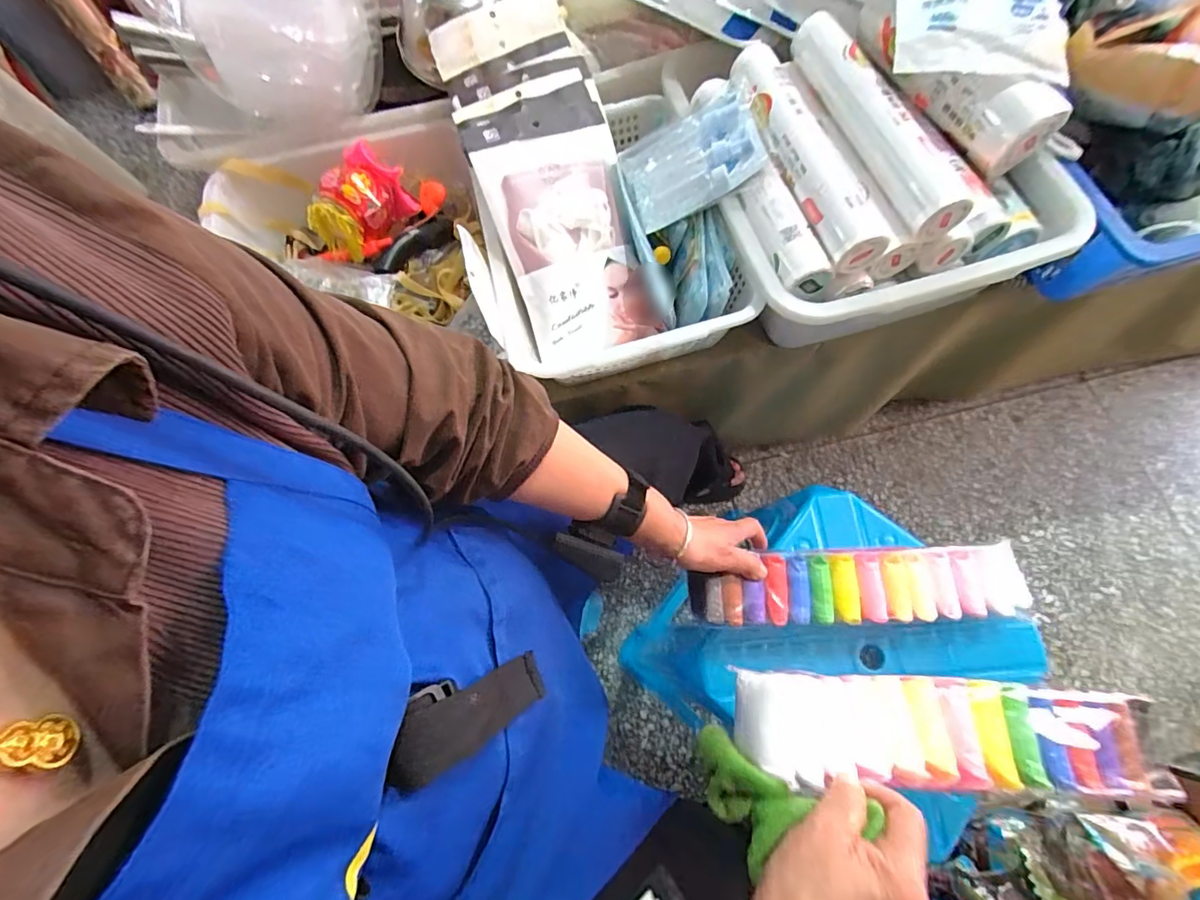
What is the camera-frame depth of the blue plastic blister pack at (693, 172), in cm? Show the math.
Edge pixels: (628, 197), (757, 129)
True size parallel to the image plane ≈ 17.0 cm
Apparent size = sqrt((757 - 628)^2 + (197 - 129)^2) = 146 px
Focal length ≈ 500 px
Depth = focal length * true size / apparent size = 500 * 17.0 / 146 = 58.2 cm
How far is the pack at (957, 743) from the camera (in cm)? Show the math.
Edge pixels: (733, 729), (1142, 743)
True size parallel to the image plane ≈ 28.8 cm
Apparent size = sqrt((1142 - 733)^2 + (743 - 729)^2) = 409 px
Depth = focal length * true size / apparent size = 500 * 28.8 / 409 = 35.2 cm
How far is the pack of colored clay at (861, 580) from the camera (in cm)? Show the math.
Edge pixels: (690, 595), (1024, 580)
True size parallel to the image plane ≈ 33.5 cm
Apparent size = sqrt((1024 - 690)^2 + (595 - 580)^2) = 334 px
Depth = focal length * true size / apparent size = 500 * 33.5 / 334 = 50.1 cm
